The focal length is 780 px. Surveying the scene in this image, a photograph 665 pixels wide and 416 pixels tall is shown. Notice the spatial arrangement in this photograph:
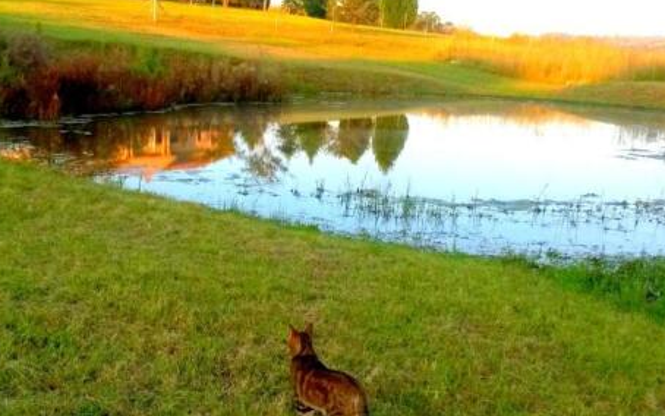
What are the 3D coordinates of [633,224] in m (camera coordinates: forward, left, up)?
(10.68, -4.02, -0.23)

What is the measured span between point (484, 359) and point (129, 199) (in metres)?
4.65

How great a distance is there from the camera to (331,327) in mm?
5102

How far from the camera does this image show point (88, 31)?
26087mm

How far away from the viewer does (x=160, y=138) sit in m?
16.3

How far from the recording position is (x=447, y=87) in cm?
3150

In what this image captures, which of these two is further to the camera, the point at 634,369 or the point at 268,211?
the point at 268,211

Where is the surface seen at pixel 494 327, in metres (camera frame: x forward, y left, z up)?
(5.43, -1.11, -0.82)

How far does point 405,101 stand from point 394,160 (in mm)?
13064

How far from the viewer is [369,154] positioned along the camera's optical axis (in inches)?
626

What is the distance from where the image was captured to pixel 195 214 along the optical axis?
787 centimetres

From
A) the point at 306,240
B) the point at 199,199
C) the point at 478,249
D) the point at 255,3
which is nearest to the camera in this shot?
the point at 306,240

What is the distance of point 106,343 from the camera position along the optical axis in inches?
174

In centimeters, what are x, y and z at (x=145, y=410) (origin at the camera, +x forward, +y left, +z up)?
(381, 93, -101)

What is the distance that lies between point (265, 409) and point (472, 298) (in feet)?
8.11

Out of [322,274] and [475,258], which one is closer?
[322,274]

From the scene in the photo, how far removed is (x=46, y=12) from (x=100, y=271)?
29435mm

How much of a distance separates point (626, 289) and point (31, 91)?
14008mm

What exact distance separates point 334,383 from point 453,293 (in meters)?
2.54

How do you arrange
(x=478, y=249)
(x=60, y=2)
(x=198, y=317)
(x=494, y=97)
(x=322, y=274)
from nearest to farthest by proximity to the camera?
(x=198, y=317), (x=322, y=274), (x=478, y=249), (x=494, y=97), (x=60, y=2)

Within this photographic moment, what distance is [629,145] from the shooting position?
19.6m

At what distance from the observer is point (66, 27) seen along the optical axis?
2667cm

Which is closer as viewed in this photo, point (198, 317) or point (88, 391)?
point (88, 391)
